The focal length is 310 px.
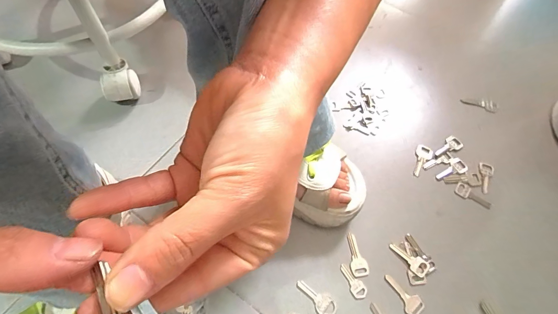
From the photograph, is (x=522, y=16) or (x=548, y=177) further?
(x=522, y=16)

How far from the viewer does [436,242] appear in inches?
15.57

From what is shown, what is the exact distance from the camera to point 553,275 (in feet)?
1.247

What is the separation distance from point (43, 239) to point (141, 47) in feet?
1.694

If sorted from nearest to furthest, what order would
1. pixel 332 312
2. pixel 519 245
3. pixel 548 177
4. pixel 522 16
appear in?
1. pixel 332 312
2. pixel 519 245
3. pixel 548 177
4. pixel 522 16

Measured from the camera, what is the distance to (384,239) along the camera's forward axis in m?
0.398

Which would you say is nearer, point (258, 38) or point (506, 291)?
point (258, 38)

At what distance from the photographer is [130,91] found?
0.454m

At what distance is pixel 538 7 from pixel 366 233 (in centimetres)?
104.2

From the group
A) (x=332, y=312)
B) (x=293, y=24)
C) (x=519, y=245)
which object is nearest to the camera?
(x=293, y=24)

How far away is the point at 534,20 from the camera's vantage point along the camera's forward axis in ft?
3.201

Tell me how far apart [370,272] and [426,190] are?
0.143 metres

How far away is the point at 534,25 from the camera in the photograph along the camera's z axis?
3.218ft

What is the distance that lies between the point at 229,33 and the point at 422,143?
0.356 metres

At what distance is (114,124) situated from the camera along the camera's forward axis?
0.458 metres

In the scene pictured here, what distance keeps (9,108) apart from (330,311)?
345mm

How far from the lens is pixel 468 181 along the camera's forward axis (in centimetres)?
43.8

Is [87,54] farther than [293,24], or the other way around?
[87,54]

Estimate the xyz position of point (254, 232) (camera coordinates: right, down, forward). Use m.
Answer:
(-0.010, 0.031, 0.130)

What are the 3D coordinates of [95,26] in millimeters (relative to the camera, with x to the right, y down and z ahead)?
(-234, -166, 395)

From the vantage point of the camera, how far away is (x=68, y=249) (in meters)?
0.096

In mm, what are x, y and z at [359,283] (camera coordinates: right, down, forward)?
(96, 151, 369)

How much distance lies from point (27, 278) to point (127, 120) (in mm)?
416
